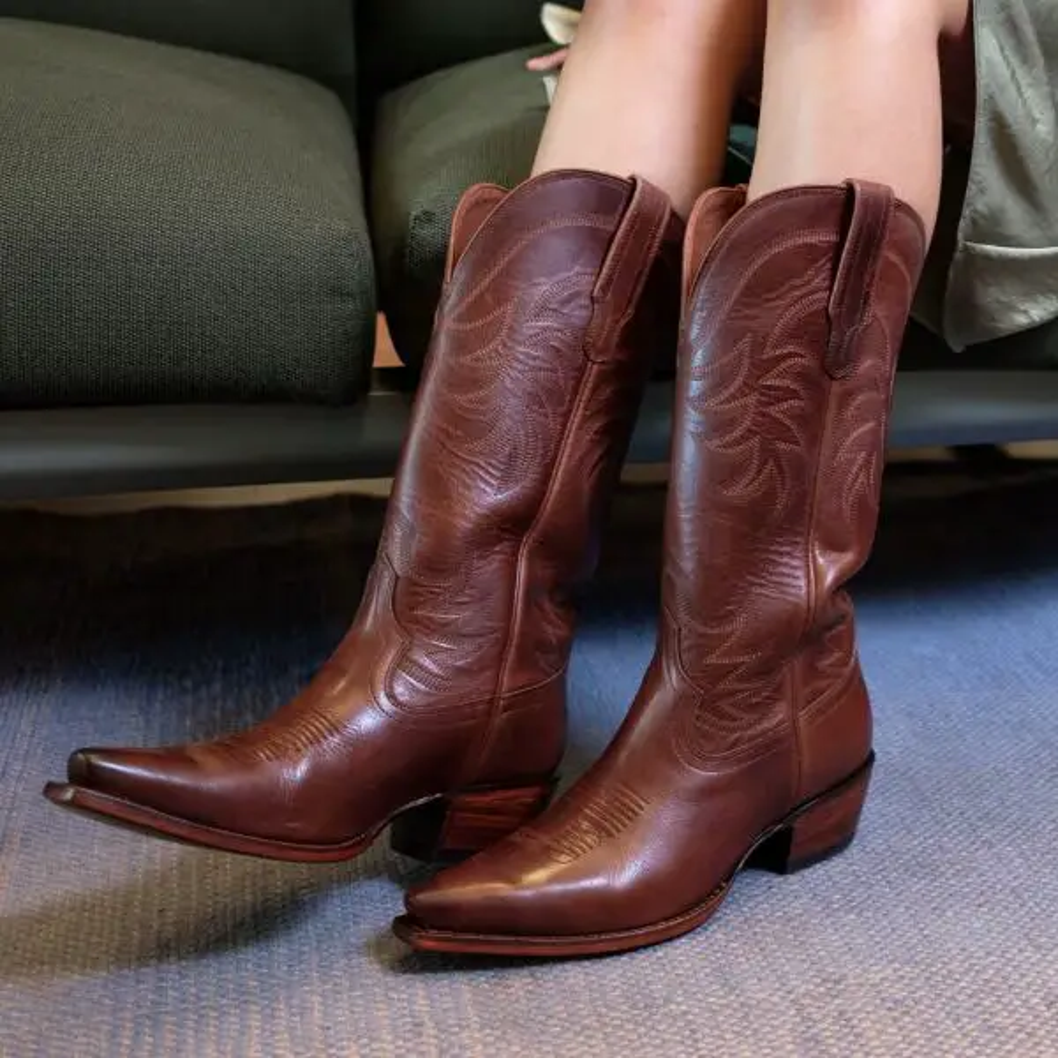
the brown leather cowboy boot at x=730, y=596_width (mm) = 105
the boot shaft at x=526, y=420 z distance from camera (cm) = 99.0
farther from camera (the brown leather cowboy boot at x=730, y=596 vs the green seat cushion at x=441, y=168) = green seat cushion
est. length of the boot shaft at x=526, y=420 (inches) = 11.7
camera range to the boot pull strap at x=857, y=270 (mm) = 940
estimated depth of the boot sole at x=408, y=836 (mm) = 1032
